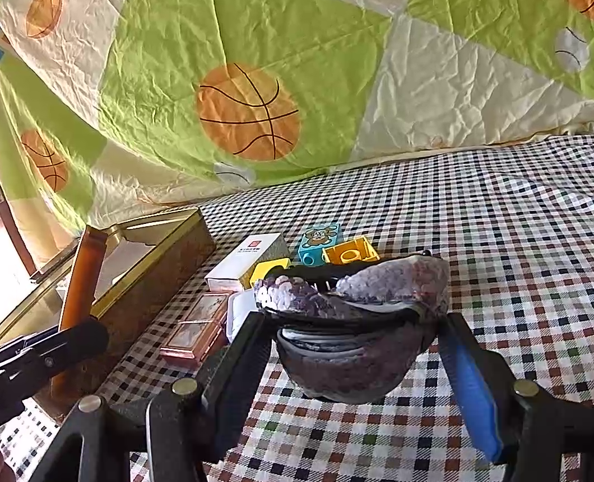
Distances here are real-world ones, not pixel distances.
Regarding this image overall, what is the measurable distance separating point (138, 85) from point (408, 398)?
57.2cm

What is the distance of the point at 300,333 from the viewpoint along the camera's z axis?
0.104m

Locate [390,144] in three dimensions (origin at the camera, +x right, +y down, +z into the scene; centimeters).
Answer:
(13.0, -13.7, 46.1)

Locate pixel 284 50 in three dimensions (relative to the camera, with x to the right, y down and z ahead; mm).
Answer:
(-26, -259, 420)

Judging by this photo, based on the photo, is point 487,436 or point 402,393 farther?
point 402,393

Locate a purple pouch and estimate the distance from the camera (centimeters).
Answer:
(351, 316), 10.0 centimeters

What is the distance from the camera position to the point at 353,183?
1.531 ft

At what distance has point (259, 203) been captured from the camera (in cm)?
50.1

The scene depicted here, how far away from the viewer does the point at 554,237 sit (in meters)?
0.221

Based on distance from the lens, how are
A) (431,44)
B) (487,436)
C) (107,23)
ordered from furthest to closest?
(107,23), (431,44), (487,436)

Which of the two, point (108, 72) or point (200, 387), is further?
point (108, 72)

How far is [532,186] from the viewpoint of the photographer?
295 millimetres

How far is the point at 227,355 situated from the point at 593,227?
293mm

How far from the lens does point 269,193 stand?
53.0cm

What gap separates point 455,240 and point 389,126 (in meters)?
0.237

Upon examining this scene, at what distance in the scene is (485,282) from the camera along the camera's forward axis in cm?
21.3

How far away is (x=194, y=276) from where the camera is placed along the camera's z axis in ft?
1.187

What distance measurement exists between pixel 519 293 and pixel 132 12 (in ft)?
2.077
